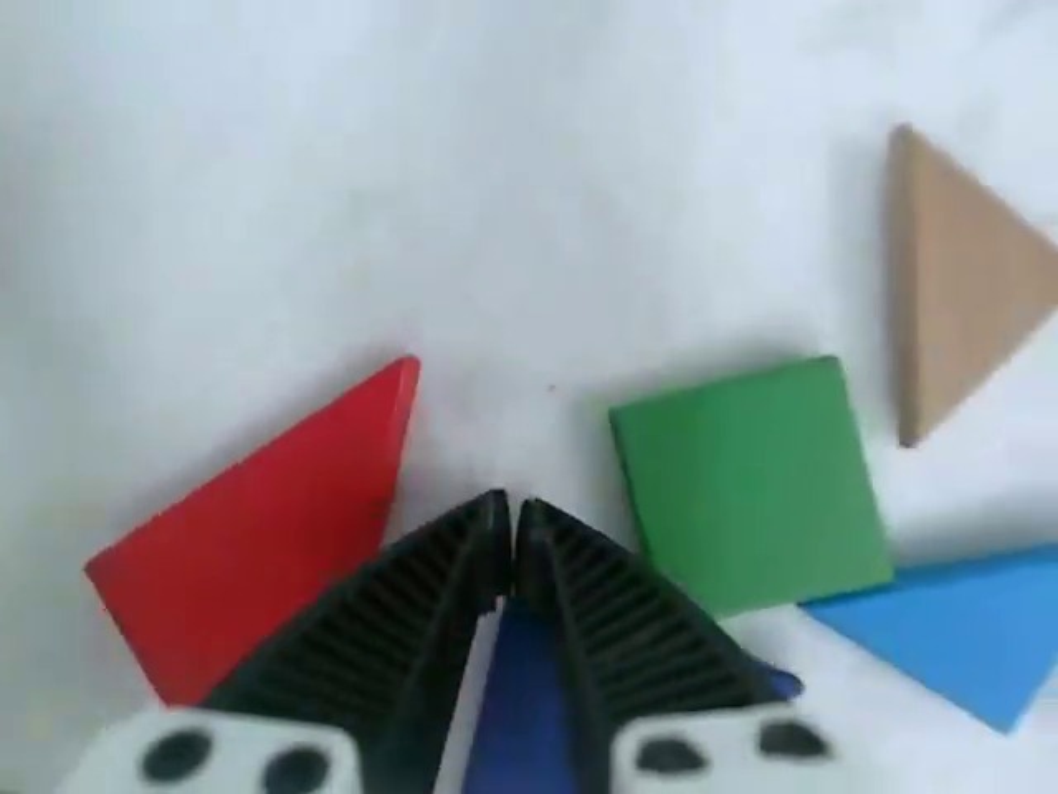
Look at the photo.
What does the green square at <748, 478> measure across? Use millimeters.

About 39 mm across.

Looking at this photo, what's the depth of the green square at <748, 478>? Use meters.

0.128 m, roughly.

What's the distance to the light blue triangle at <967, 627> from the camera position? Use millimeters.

It's roughly 129 mm from the lens.

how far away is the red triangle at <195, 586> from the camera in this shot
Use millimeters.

It's 140 mm away.

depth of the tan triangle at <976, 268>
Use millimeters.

Roughly 127 mm from the viewpoint.

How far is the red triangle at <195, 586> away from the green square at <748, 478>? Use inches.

approx 4.0 in

